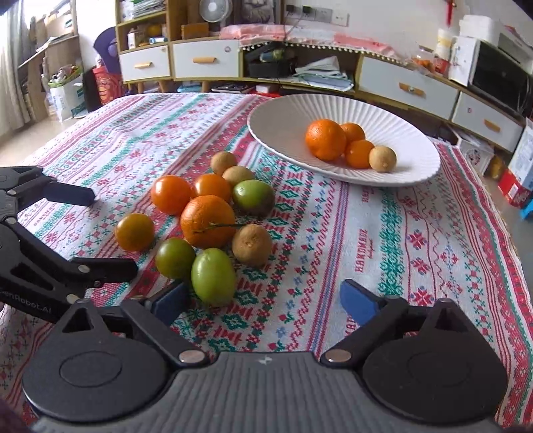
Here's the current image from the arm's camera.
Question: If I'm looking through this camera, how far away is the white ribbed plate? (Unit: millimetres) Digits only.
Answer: 268

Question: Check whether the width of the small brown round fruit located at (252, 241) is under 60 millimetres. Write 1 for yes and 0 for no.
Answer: 1

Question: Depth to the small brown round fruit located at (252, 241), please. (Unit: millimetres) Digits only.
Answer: 154

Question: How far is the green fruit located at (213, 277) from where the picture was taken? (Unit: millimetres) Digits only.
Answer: 137

